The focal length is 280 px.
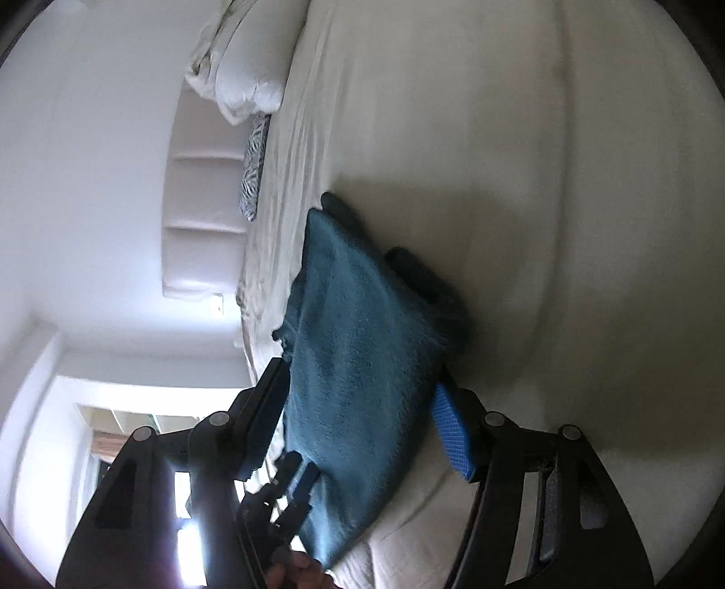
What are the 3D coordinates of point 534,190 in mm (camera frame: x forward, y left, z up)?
(74, -57, 33)

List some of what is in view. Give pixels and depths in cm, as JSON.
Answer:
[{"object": "padded headboard", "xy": [204, 217], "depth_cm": 163.2}]

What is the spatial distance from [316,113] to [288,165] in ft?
0.687

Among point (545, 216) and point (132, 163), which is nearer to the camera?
point (545, 216)

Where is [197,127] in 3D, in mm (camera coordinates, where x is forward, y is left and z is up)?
(1334, 1015, 1049)

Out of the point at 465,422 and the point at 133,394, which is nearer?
the point at 465,422

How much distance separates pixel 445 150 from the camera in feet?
0.369

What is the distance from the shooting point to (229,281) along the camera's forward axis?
1.889 metres

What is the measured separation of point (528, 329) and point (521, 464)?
0.141 feet

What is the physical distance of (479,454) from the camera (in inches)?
2.42

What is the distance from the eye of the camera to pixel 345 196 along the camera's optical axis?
0.227 meters

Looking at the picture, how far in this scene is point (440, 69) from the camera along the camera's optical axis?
0.356 feet

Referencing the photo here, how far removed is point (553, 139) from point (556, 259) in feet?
0.130

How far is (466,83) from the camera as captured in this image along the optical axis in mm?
95

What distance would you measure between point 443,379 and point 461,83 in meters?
0.132

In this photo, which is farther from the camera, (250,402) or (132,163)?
(132,163)

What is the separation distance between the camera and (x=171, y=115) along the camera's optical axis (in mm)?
1285

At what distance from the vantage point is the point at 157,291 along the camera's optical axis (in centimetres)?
186.3
